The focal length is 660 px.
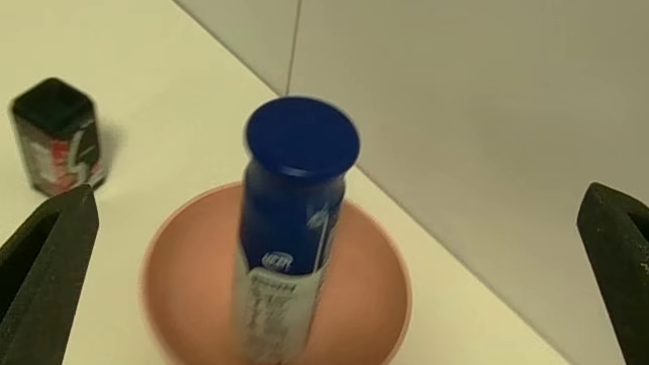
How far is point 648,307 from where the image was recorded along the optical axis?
0.10 m

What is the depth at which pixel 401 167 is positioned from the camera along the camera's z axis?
506mm

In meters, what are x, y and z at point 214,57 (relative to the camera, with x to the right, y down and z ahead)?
(-0.104, -0.117, 0.620)

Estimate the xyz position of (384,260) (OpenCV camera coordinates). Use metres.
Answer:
(0.035, 0.047, 0.392)

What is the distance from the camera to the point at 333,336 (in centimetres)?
40.4

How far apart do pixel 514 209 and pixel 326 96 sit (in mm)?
186

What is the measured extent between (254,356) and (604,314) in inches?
8.61

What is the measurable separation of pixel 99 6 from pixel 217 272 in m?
0.36

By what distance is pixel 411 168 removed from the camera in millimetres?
499

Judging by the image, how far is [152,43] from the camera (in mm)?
617

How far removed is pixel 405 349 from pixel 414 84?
0.593 ft

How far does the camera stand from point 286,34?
55.2 centimetres

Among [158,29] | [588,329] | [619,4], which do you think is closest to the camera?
[619,4]

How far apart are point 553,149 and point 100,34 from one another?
42.5cm

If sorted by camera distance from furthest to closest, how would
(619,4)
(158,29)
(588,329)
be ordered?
(158,29) → (588,329) → (619,4)

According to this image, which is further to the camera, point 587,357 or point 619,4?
point 587,357

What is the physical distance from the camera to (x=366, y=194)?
1.743 ft

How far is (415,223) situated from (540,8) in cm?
19.9

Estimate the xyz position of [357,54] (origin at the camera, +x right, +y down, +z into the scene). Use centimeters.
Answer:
(2.3, -9.4, 49.5)

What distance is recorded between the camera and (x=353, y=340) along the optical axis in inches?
15.46

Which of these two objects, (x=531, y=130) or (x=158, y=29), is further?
(x=158, y=29)

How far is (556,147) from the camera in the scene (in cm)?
39.5
